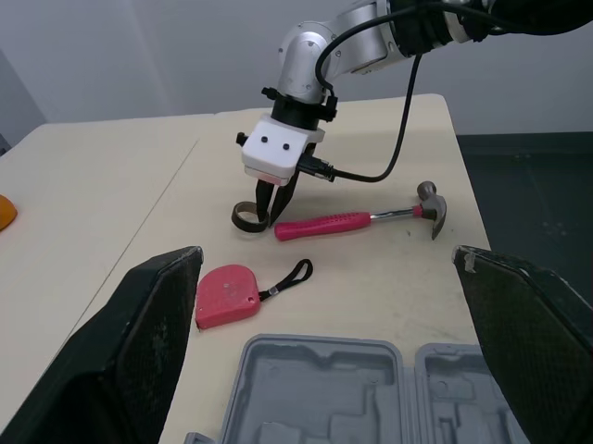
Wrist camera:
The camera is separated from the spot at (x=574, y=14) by 231mm.
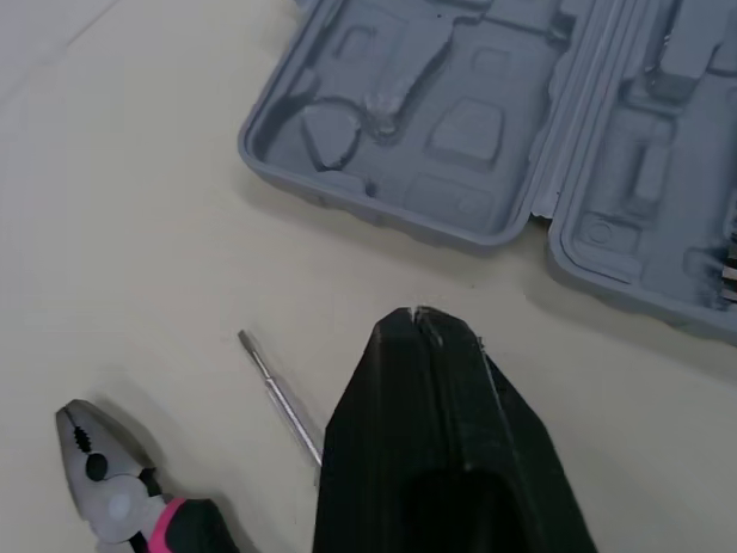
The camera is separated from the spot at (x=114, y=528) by 165mm.
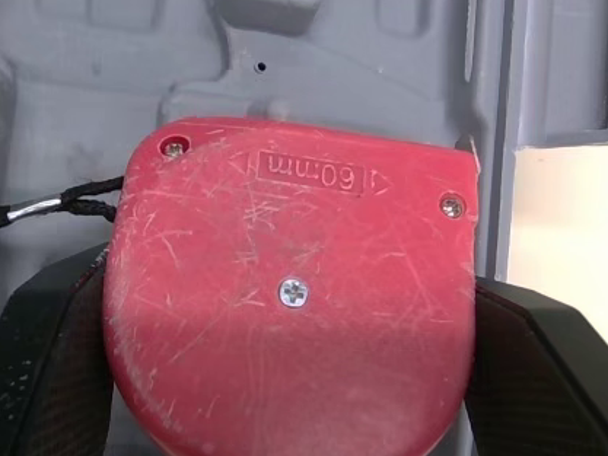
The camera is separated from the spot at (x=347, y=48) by 122mm.
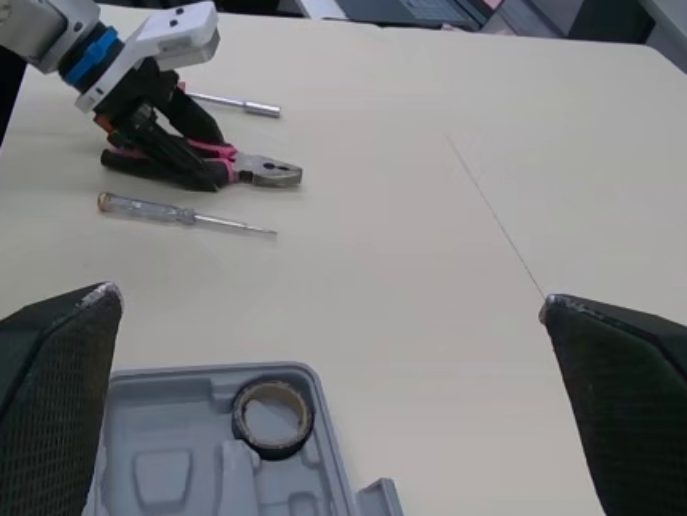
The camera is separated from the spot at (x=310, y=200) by 485mm.
